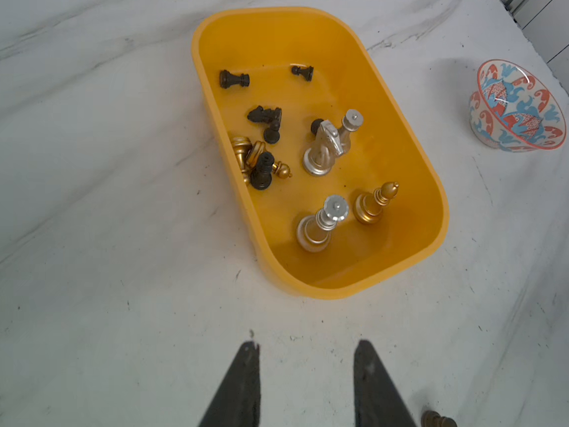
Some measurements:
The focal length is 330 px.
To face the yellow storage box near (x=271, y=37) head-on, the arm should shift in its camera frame up.
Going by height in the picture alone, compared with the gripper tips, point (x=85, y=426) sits lower.
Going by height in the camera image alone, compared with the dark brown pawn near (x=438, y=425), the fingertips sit higher.
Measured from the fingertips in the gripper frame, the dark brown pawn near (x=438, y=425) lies 9.9 cm to the right, 17.5 cm down and 7.3 cm forward.
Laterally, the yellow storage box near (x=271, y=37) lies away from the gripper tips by 2.8 cm to the left.
